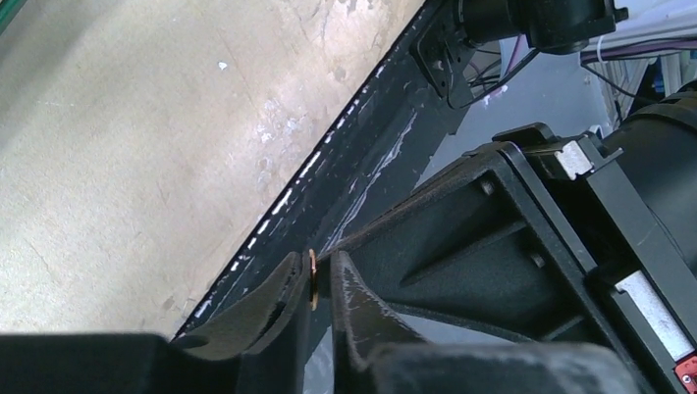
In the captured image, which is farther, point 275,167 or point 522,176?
point 275,167

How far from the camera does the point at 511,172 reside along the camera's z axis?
0.431 ft

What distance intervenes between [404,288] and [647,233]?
7.5 centimetres

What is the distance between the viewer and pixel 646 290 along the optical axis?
0.403 feet

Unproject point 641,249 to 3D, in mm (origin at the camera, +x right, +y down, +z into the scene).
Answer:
(82, 15, 119)

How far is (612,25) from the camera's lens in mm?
348

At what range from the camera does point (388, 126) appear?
15.56 inches

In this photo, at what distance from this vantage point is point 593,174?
0.386 ft

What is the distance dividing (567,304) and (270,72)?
0.815ft

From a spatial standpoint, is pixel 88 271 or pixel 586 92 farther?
pixel 586 92

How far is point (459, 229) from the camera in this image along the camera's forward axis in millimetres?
146

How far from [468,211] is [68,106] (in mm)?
217

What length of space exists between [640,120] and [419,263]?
0.310 ft

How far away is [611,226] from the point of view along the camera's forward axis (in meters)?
0.122

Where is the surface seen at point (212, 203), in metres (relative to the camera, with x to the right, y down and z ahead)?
(-0.093, 0.004, 0.288)

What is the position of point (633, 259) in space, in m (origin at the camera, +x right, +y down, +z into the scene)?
(0.083, 0.018, 0.123)

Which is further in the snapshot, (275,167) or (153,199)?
(275,167)

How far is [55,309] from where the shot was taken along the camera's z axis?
230mm

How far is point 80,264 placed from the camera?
0.236 m

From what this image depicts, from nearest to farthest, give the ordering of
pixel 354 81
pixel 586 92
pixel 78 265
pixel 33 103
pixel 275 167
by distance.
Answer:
pixel 33 103 < pixel 78 265 < pixel 275 167 < pixel 354 81 < pixel 586 92

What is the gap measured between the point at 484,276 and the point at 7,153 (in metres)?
0.234

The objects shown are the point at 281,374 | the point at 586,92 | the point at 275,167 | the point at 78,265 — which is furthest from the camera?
the point at 586,92

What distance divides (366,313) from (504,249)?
0.074 meters
